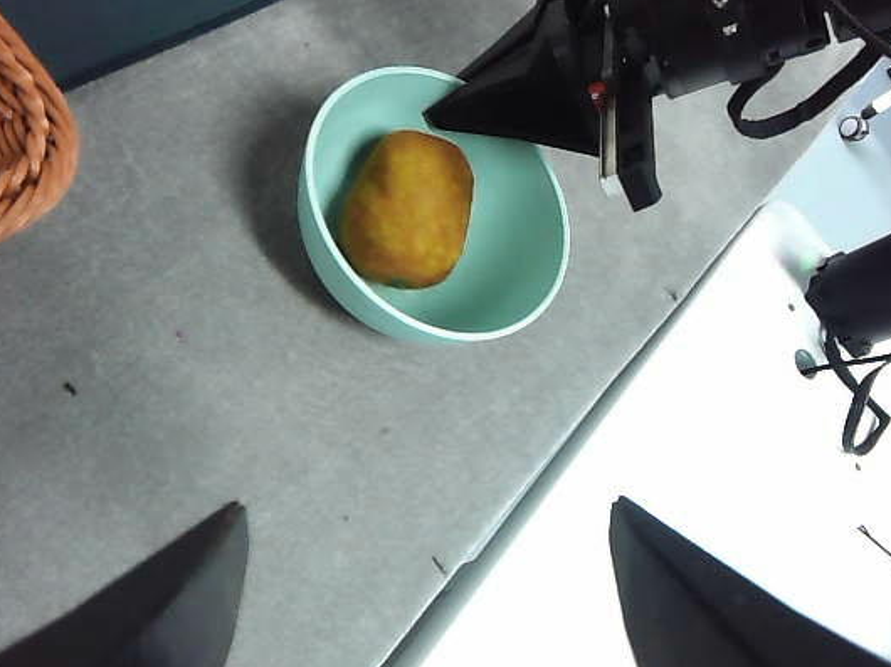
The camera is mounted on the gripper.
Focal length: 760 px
Which side should the gripper move toward to increase its distance from the ochre-brown fruit?
Right.
Is the gripper situated to the left of the teal-green bowl seen at [528, 278]? Write 1 for yes and 0 for no.
1
